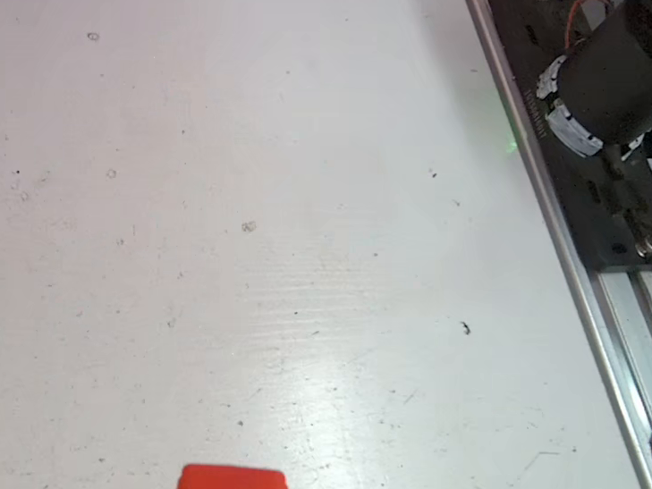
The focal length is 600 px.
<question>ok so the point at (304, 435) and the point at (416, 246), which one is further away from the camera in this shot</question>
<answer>The point at (416, 246).</answer>
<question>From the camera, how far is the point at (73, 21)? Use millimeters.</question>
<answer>310 mm.</answer>
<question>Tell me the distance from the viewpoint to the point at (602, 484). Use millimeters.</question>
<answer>320 mm.</answer>
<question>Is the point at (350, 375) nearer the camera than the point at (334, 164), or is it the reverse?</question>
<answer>The point at (350, 375).</answer>
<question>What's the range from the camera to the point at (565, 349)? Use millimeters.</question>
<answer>348 mm.</answer>
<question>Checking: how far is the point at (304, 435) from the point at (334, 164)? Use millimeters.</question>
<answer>142 mm.</answer>
